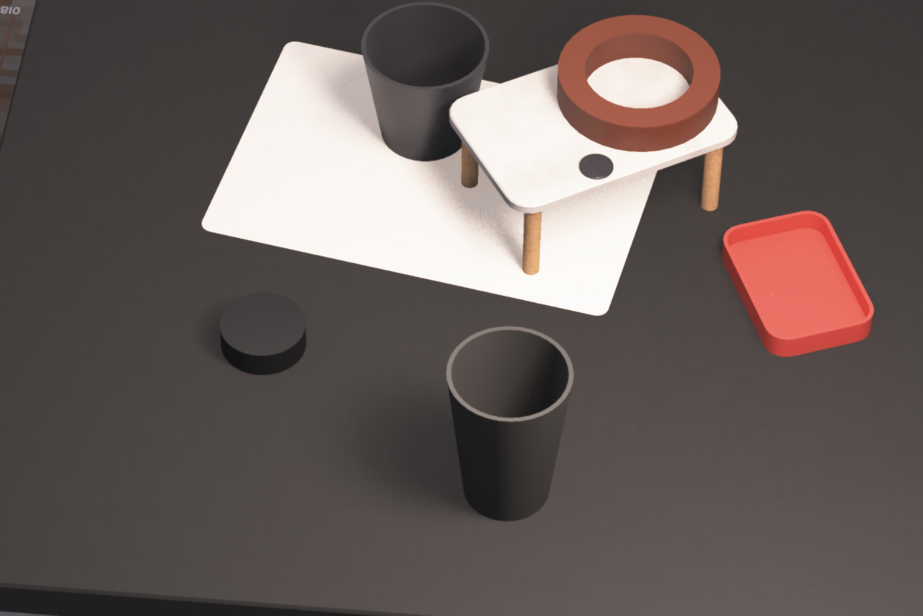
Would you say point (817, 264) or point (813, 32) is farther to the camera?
point (813, 32)

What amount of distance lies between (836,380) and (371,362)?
1.035 ft

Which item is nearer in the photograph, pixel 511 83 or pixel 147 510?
pixel 147 510

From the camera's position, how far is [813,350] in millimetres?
2439

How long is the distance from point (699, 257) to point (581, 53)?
0.165 meters

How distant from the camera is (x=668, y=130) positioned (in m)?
2.452

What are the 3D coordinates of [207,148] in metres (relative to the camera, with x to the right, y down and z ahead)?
(-0.183, -0.115, 2.568)

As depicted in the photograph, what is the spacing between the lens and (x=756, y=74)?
2.626 m

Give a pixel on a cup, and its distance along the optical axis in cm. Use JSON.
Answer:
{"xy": [508, 418], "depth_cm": 224.6}

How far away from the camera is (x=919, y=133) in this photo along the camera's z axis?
2586 mm

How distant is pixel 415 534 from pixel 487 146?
0.975 feet

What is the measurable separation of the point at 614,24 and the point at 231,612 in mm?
519

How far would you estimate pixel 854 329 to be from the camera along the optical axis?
2.437m

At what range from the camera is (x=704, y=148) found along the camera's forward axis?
2.468 m

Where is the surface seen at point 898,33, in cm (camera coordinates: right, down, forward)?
(32.5, -20.4, 265.8)

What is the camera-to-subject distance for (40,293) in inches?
97.22

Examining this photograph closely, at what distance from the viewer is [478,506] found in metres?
2.334

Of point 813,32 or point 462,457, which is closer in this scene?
point 462,457
